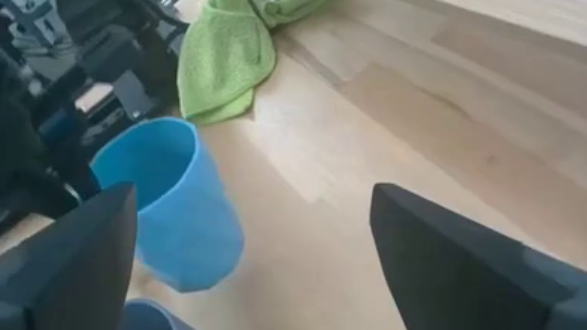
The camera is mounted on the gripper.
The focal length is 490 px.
Of point column 294, row 66 and point column 63, row 187, which one is farther from the camera?
Point column 294, row 66.
I need to know which is nearer the camera, point column 374, row 99 or the lime-green cloth.
Point column 374, row 99.
What is the distance between the camera and point column 408, row 39?
Around 0.484 metres.
